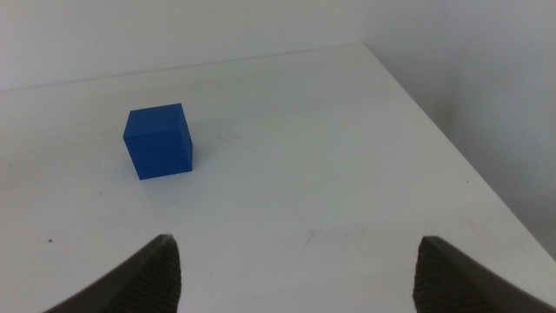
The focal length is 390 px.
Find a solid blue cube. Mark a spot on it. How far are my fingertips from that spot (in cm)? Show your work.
Where the fingertips would meet: pixel (296, 264), depth ≈ 11.9 cm
Solid blue cube: pixel (157, 137), depth ≈ 36.0 cm
Forward = object depth − fingertip depth = 36.0 − 11.9 = 24.1 cm
Right of the fingertips ≈ -11.2 cm
Down from the fingertips ≈ -5.1 cm
Distance = √(forward² + right² + down²) = √(24.1² + (-11.2)² + (-5.1)²) = 27.1 cm
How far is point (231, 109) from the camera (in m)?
0.491
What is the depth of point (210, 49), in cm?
60.9
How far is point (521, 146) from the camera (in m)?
0.493
